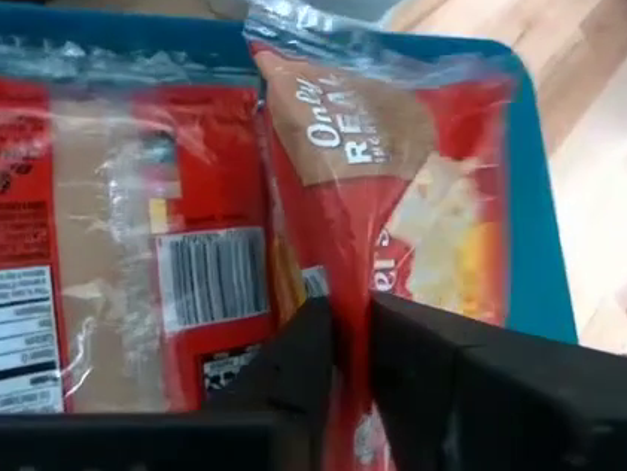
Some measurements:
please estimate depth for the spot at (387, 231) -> Somewhere near 11.9 cm.
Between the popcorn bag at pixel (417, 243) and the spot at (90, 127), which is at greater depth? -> Farther: the popcorn bag at pixel (417, 243)
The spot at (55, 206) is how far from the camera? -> Roughly 10.2 cm.
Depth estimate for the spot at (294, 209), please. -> It's 11.1 cm away.
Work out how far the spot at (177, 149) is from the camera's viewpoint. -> I'd say 11.4 cm.
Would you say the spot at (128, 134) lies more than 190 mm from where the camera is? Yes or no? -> No.
